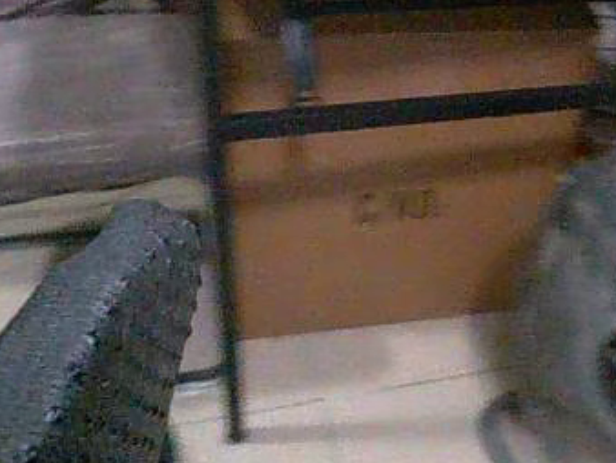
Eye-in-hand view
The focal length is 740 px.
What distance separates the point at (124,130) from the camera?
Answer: 89.1 cm
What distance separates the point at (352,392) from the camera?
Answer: 112.2 cm
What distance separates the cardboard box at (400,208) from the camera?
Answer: 107.9 cm
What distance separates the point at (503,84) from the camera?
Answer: 97.5 cm
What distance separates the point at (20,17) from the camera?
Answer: 129.0 cm
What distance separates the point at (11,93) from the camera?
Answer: 96.6 cm
